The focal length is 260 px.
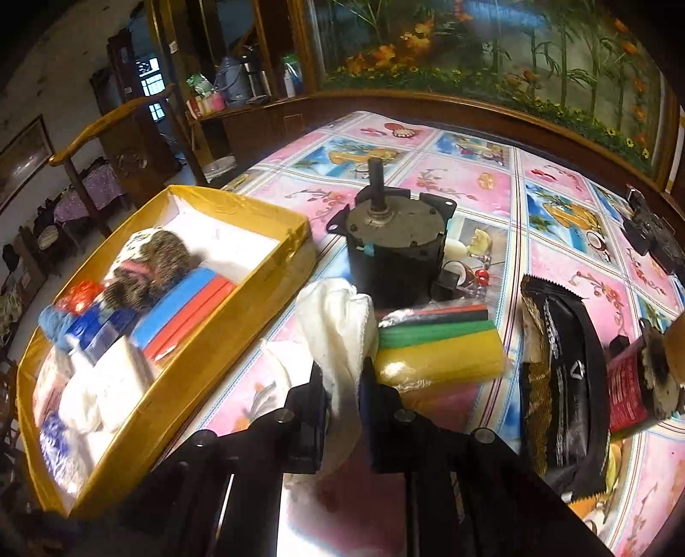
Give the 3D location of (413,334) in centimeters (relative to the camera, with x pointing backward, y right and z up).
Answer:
(-13.4, 4.0, -2.0)

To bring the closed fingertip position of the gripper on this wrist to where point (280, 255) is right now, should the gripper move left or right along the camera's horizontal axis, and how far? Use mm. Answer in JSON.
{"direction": "left", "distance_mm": 37}

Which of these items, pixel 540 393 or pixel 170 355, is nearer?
pixel 540 393

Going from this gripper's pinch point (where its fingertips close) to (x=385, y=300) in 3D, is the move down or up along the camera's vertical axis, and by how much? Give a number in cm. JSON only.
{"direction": "up", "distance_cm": 3.3}

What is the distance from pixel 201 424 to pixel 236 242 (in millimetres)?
163

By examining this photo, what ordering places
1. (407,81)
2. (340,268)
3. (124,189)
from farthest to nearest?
(407,81) > (124,189) > (340,268)

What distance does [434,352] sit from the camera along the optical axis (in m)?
0.126

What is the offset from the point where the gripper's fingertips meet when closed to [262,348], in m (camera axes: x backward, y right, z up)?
(-0.033, -0.050, 0.002)

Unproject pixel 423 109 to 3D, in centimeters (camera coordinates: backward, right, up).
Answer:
(-88.7, 37.0, 80.9)

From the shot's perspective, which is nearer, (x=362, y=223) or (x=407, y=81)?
(x=362, y=223)

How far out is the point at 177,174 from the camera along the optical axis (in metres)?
2.809

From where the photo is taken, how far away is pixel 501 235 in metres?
0.203

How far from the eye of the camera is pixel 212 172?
5.084 ft

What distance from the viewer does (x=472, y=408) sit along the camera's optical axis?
0.396 ft

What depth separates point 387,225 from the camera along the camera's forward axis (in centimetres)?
13.6

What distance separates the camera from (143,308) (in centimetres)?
16.5

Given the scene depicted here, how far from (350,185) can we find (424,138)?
221mm

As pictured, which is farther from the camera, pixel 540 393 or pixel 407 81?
pixel 407 81

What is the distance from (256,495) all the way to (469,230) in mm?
239

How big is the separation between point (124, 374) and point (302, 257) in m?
0.155

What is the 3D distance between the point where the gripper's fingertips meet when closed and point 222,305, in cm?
7.1

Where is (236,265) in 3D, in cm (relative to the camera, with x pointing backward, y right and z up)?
(-21.2, -8.7, 2.6)

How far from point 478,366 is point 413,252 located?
0.068 m

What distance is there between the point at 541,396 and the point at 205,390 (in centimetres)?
19.5

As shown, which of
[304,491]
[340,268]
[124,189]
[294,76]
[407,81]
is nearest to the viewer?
[304,491]

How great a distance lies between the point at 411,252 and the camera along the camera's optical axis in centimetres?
12.6

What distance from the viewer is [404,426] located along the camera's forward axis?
0.074 metres
